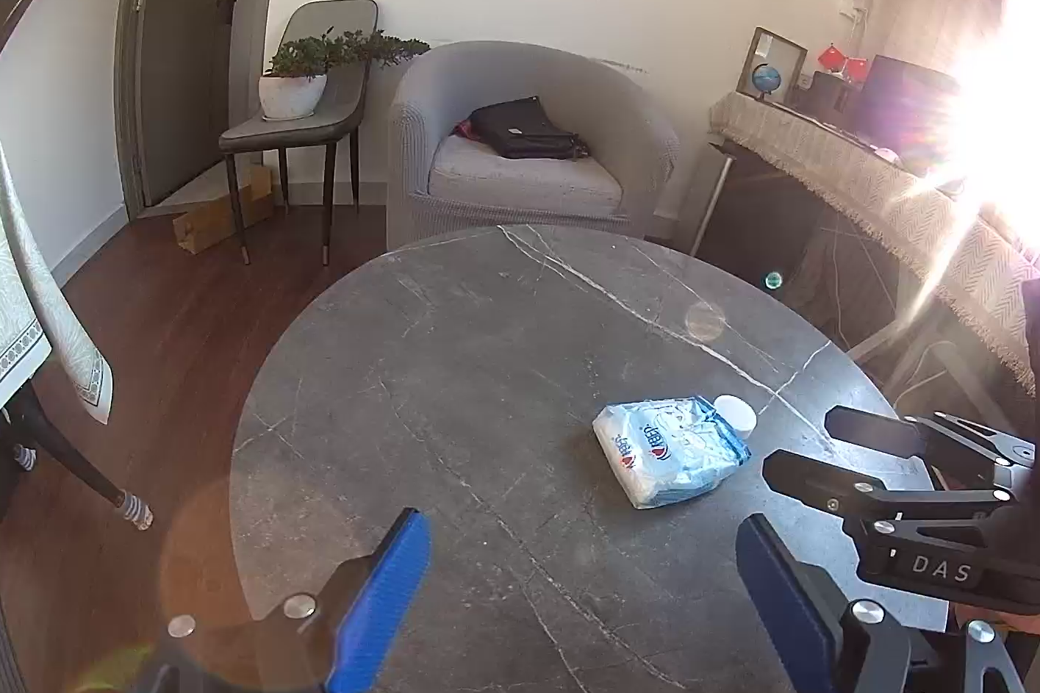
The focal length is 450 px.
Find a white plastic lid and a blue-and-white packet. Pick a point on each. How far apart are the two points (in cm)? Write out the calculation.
White plastic lid: at (740, 417), depth ~ 26.8 cm
Blue-and-white packet: at (671, 450), depth ~ 22.0 cm
Offset in the image plane ~ 5.6 cm
Depth offset = 26.8 - 22.0 = 4.8 cm
Total distance = sqrt(offset in the image plane**2 + depth offset**2) = sqrt(5.6**2 + 4.8**2) = 7.4 cm
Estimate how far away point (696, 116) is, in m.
1.425
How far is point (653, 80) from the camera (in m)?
1.314
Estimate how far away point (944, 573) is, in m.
0.095
